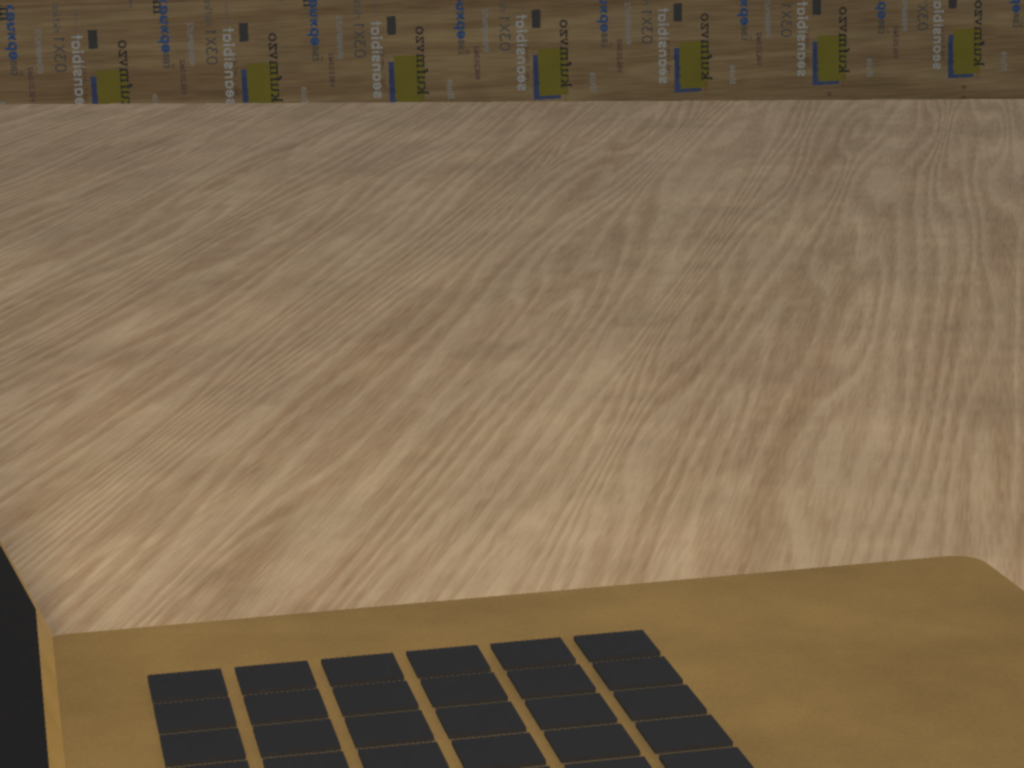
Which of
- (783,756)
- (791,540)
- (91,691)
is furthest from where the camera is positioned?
(791,540)

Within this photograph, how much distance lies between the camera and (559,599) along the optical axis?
617mm

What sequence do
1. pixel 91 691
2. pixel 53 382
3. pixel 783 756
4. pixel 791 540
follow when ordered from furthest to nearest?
pixel 53 382 → pixel 791 540 → pixel 91 691 → pixel 783 756

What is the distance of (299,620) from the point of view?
607mm

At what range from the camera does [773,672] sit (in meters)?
0.563

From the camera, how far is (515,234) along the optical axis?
1184 mm

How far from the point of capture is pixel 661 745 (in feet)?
1.704

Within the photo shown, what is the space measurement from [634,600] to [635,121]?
968 millimetres

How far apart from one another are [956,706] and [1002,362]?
379 millimetres

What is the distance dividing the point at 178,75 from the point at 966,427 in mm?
2592

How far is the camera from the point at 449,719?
53.7 centimetres

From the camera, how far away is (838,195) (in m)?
1.267

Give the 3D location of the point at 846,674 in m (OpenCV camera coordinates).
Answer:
(0.072, 0.062, 0.560)

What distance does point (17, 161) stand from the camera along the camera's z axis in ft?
4.807

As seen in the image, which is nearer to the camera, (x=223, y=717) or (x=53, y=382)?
(x=223, y=717)

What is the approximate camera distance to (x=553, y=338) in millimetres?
962

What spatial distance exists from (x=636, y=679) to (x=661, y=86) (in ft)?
9.587

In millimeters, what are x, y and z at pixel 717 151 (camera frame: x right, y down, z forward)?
(112, -127, 1426)

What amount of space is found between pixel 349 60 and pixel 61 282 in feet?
7.487

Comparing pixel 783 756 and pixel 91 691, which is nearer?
pixel 783 756

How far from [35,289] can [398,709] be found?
57.8 cm

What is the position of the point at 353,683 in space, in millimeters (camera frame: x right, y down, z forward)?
(-34, 64, 562)

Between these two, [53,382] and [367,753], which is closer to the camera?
[367,753]
